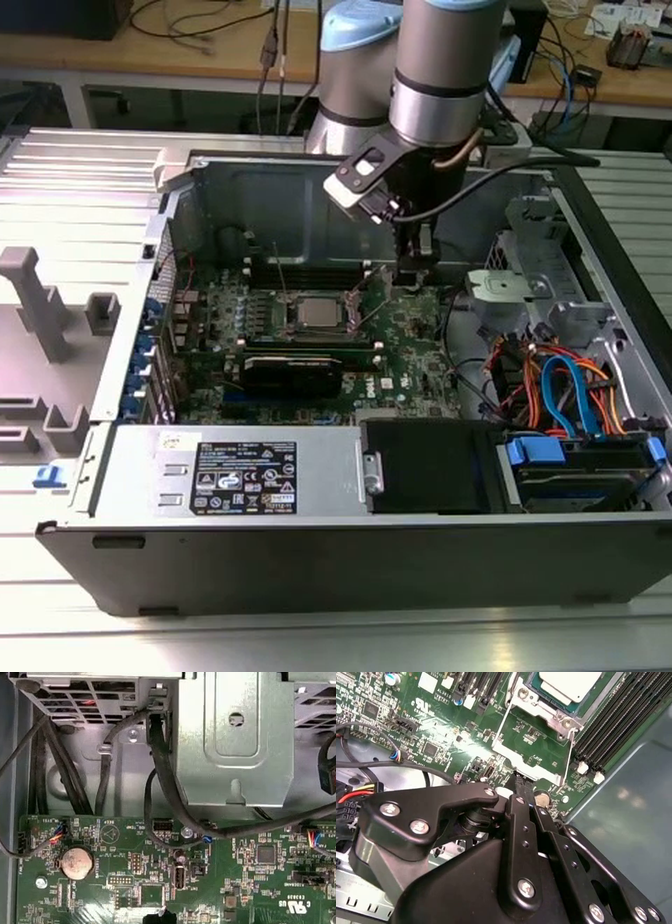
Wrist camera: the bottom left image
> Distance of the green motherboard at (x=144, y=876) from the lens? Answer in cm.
21.5
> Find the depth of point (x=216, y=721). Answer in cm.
13.7
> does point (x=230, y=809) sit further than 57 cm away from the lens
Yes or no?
no
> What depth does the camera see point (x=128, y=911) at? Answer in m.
0.213
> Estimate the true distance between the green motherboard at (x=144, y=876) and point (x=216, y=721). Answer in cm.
11.9
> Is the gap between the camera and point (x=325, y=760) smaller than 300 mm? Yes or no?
yes
